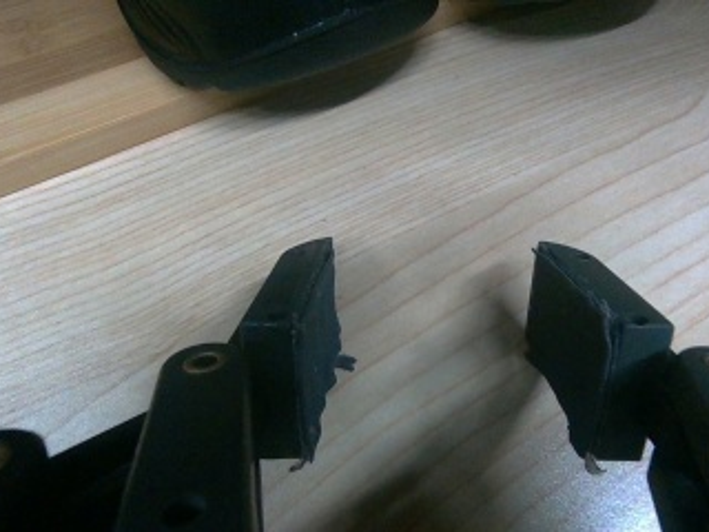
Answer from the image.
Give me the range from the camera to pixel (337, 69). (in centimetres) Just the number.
14.9
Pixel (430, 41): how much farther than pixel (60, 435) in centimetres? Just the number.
5.0
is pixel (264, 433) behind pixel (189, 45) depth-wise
No.
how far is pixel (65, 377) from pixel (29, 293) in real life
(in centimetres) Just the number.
2.5
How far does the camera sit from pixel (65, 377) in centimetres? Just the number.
10.9
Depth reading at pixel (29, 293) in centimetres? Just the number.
11.9
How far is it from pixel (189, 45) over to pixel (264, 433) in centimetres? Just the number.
9.3
